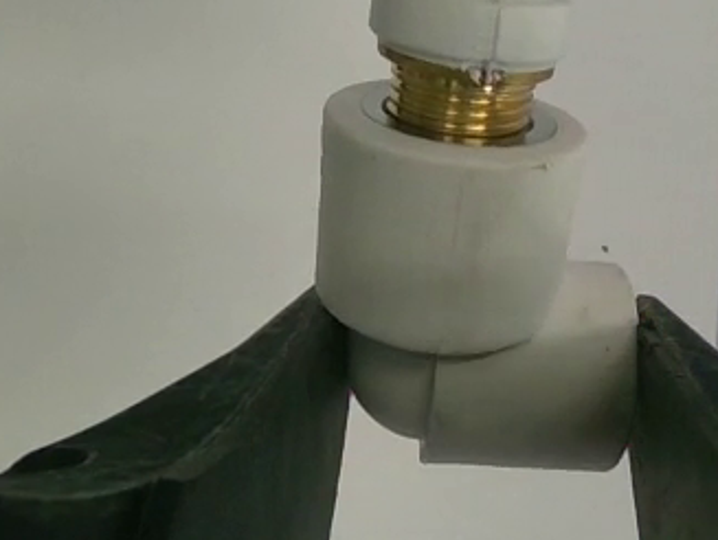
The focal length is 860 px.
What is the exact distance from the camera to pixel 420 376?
12.4 cm

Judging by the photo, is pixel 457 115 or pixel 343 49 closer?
pixel 457 115

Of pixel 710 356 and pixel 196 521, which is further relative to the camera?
pixel 710 356

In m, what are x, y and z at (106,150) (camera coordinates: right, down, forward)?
(-0.113, -0.055, 0.408)

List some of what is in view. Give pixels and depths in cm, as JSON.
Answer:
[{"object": "white elbow fitting", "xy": [475, 301], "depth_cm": 11.5}]

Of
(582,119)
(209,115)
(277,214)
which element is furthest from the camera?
(582,119)

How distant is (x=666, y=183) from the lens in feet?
2.19

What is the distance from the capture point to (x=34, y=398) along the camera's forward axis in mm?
406

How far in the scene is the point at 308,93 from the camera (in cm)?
46.4

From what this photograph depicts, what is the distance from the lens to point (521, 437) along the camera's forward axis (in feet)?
0.41

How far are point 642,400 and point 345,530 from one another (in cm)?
42.2

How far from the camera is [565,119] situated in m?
0.12

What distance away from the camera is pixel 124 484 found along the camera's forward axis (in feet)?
0.22

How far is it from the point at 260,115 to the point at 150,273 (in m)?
0.10

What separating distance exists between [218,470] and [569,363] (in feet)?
0.19

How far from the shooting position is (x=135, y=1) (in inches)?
15.98

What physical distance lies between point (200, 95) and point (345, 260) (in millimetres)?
332

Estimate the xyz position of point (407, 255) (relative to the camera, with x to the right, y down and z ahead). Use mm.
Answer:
(6, -2, 112)
